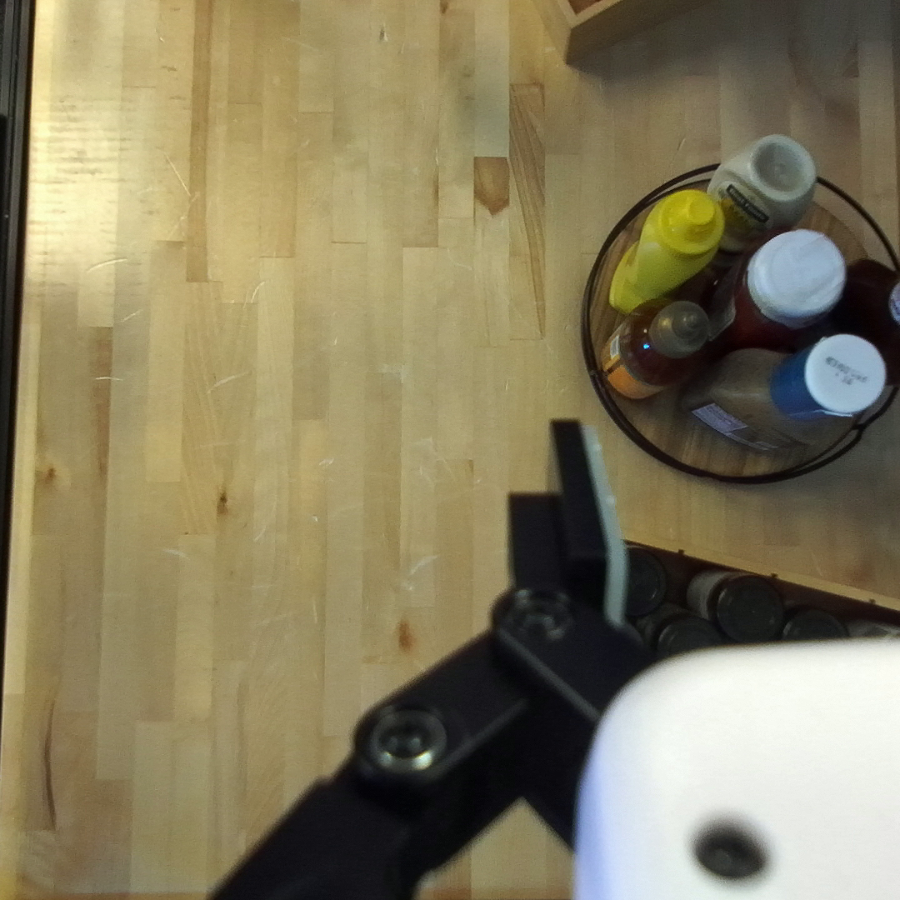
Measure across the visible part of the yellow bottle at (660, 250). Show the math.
True size ~ 4.1 cm
Endpoints: (640, 238), (696, 272)
Size in the image = sqrt((696 - 640)**2 + (272 - 238)**2) = 66 px
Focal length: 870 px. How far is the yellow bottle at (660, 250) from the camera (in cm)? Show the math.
Depth = focal length * true size / size in the image = 870 * 4.1 / 66 = 54.0 cm
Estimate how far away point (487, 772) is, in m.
0.110
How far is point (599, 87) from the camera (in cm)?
70.4
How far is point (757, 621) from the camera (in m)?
0.563
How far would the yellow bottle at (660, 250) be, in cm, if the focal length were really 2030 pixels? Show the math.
Depth = focal length * true size / size in the image = 2030 * 4.1 / 66 = 126.1 cm
